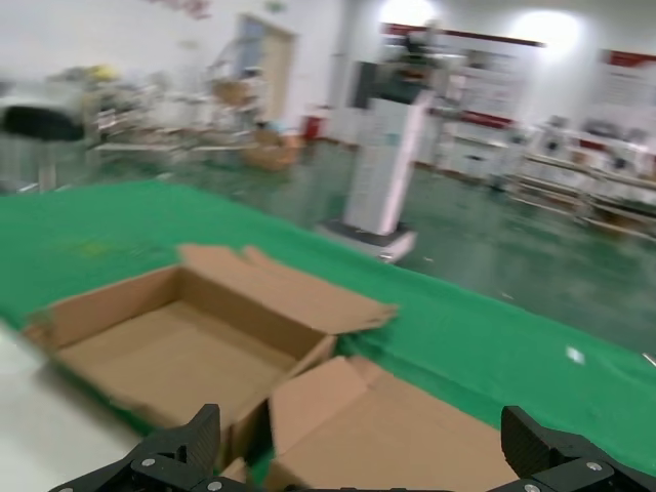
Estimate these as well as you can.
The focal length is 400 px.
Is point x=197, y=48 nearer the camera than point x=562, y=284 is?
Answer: no
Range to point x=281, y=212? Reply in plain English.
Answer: The camera depth at point x=281, y=212 is 3.80 m.
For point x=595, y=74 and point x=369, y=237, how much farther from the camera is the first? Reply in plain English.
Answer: The additional distance from the camera to point x=595, y=74, beyond point x=369, y=237, is 3.03 m.
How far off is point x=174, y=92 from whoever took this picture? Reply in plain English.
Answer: The distance between the lens and point x=174, y=92 is 4.92 m.
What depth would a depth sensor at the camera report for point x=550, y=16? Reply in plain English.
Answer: The camera is separated from point x=550, y=16 by 5.65 m.
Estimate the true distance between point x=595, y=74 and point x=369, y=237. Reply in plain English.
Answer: The distance separating point x=595, y=74 and point x=369, y=237 is roughly 5.22 m.
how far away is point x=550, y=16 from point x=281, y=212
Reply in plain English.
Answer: The segment joining point x=281, y=212 and point x=550, y=16 has a length of 5.01 m.
